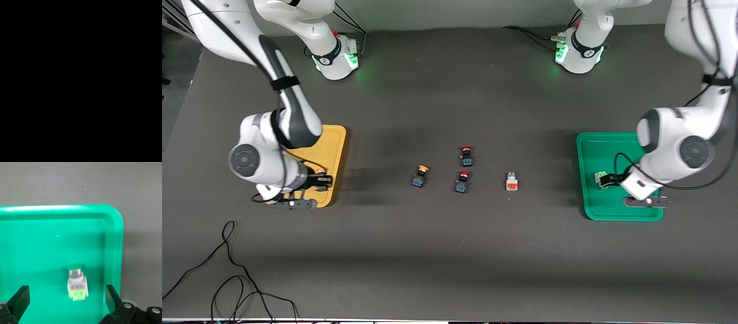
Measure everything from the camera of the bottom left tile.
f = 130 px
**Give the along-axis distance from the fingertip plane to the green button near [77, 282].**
That'd be 7.8 centimeters.

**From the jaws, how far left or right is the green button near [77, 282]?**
1.2 centimeters to the right, roughly.

